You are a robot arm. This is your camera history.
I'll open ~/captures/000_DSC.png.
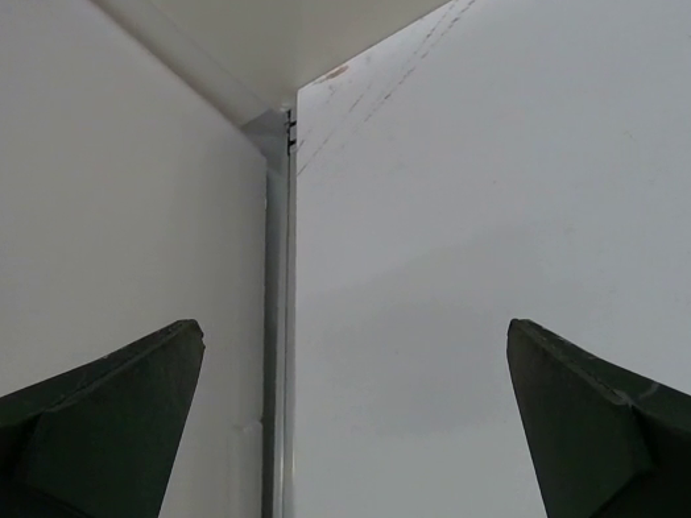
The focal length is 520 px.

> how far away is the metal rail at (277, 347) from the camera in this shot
approximately 51.9 centimetres
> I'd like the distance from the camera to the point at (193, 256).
approximately 51.1 centimetres
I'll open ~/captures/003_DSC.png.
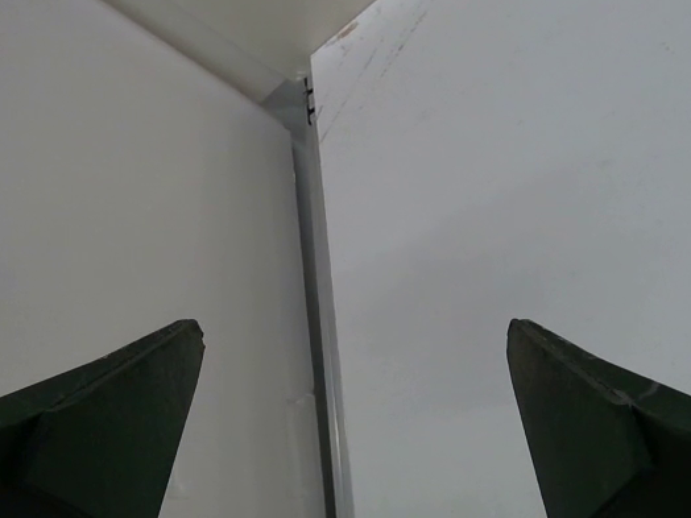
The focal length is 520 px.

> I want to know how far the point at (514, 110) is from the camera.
approximately 38.5 centimetres
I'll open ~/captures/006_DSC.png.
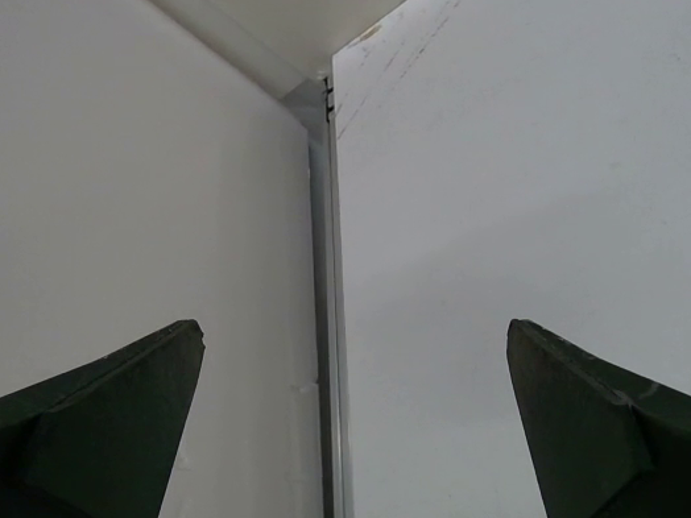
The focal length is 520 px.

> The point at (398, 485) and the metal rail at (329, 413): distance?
approximately 14.5 centimetres
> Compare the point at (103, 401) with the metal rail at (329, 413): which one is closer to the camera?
the point at (103, 401)
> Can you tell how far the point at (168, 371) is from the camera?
approximately 13.0 centimetres
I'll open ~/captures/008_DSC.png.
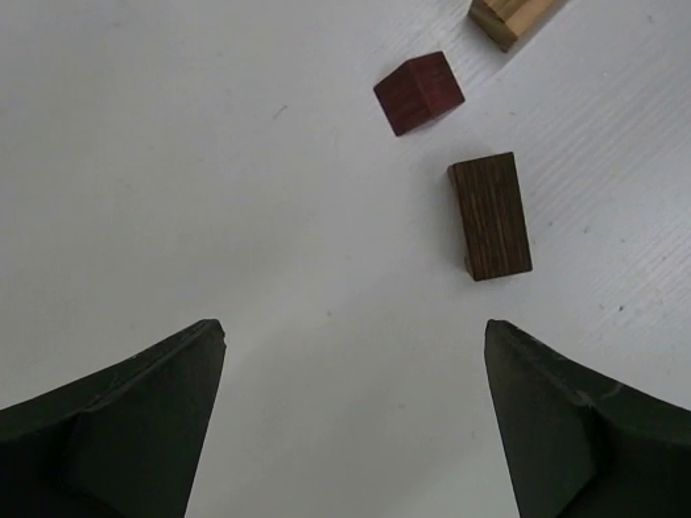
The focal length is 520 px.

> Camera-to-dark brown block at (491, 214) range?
approximately 25.0 centimetres
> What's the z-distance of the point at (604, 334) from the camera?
approximately 28.0 centimetres
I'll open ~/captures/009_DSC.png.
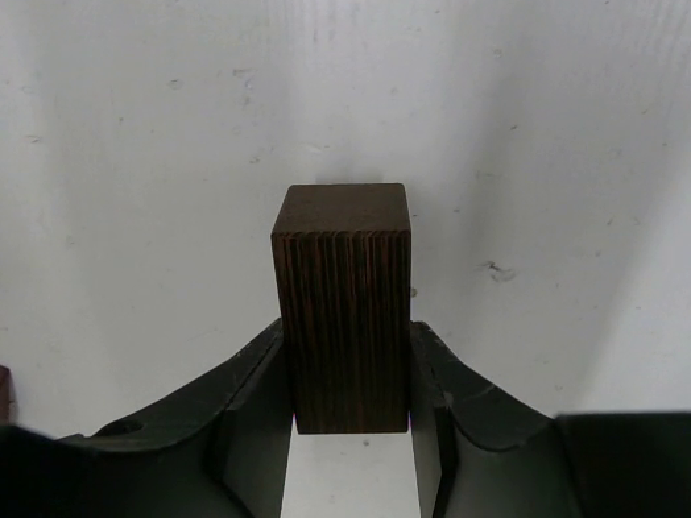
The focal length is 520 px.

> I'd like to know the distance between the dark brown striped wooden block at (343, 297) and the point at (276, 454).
approximately 3.8 centimetres
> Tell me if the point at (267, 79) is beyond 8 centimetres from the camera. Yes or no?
yes
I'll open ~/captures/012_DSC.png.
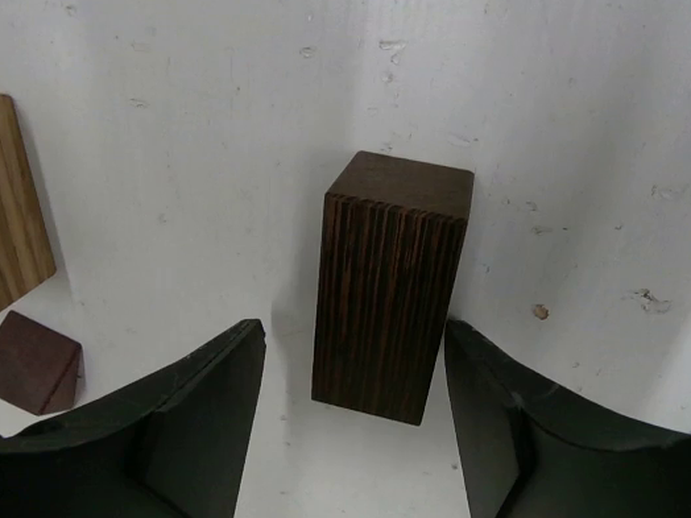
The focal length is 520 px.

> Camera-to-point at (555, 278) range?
approximately 13.1 centimetres
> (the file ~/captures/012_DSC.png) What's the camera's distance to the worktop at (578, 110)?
approximately 11.1 centimetres
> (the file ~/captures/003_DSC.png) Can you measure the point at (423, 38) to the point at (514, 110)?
approximately 13.8 centimetres
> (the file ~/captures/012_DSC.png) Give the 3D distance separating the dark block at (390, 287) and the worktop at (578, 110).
approximately 5.6 centimetres
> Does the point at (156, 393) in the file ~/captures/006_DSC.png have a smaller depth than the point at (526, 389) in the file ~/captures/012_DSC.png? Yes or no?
no
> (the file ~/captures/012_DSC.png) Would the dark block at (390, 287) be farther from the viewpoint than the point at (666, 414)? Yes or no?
no
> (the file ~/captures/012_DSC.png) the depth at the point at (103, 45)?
approximately 13.3 centimetres
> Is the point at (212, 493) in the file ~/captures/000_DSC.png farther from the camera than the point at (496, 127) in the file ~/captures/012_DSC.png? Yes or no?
yes
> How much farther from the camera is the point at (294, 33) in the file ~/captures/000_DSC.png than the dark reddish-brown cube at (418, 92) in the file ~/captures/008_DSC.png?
29.2 centimetres
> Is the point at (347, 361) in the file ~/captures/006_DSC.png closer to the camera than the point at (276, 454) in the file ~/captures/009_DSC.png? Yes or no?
no
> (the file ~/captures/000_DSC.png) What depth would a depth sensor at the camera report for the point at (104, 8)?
approximately 51.4 centimetres
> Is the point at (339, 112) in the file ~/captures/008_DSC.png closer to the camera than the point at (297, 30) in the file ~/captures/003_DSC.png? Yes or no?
yes
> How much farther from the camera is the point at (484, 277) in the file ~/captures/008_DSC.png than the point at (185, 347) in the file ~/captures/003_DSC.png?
11.2 centimetres
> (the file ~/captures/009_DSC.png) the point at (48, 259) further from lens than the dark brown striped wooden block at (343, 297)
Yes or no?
yes
